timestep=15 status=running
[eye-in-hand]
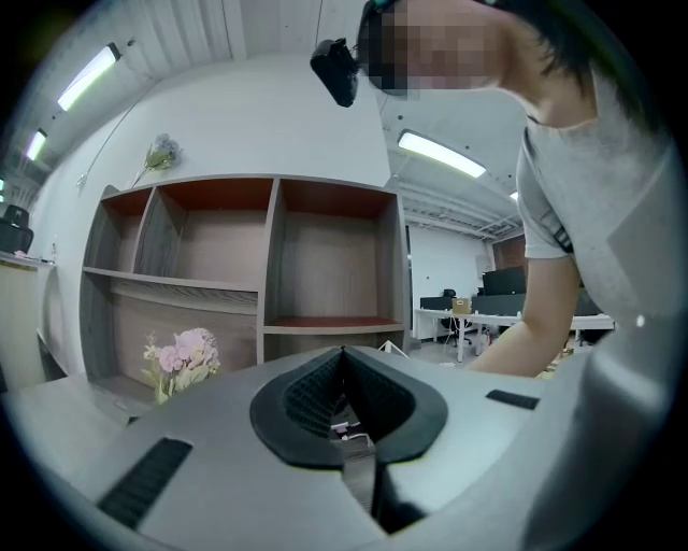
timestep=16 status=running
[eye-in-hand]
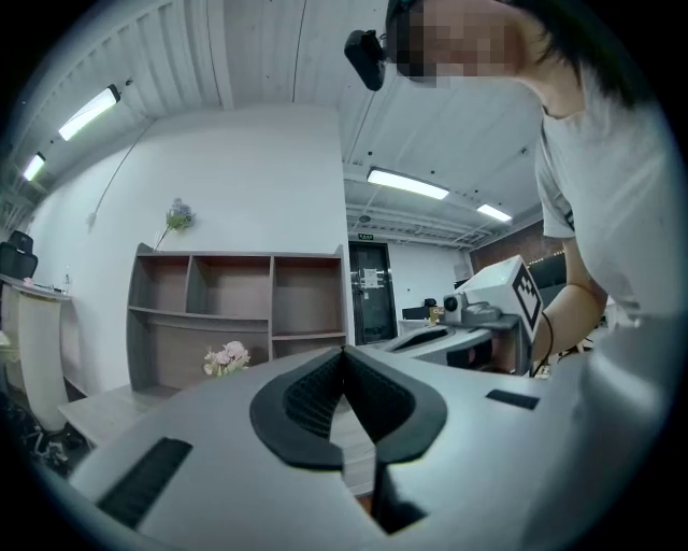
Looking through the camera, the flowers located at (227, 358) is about 0.38 m away.
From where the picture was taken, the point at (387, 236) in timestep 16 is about 3.62 m away.
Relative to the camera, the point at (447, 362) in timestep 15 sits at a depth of 2.02 m.
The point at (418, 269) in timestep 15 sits 3.26 m from the camera.
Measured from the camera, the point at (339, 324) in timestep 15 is 0.28 m away.
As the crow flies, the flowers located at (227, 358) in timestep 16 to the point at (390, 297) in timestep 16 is 3.46 m.
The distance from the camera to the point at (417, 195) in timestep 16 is 2.47 m.
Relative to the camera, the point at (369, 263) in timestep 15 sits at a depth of 0.42 m.
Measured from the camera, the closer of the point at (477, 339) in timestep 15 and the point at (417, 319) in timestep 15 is the point at (477, 339) in timestep 15.
